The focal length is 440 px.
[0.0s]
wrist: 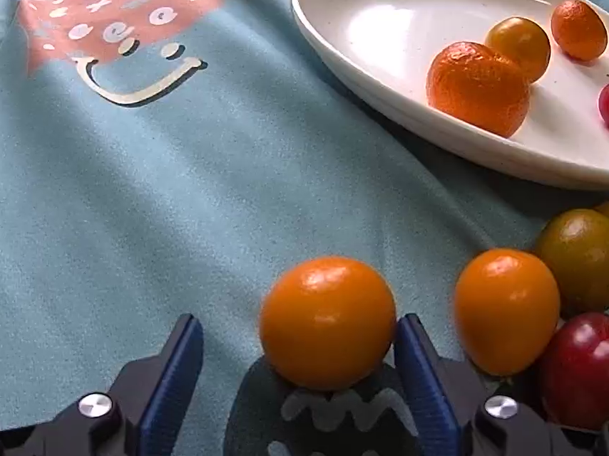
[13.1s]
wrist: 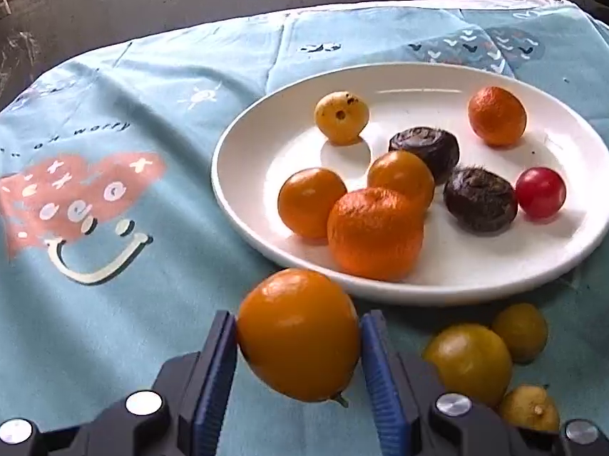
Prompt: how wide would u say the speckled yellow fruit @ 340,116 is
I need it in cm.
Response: Roughly 3.8 centimetres

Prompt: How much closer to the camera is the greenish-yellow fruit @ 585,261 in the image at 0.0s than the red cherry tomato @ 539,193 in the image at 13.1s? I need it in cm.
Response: 9.6 centimetres

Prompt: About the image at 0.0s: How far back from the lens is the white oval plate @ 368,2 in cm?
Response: Roughly 26.6 centimetres

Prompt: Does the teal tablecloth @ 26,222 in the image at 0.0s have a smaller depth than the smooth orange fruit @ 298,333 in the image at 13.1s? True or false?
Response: False

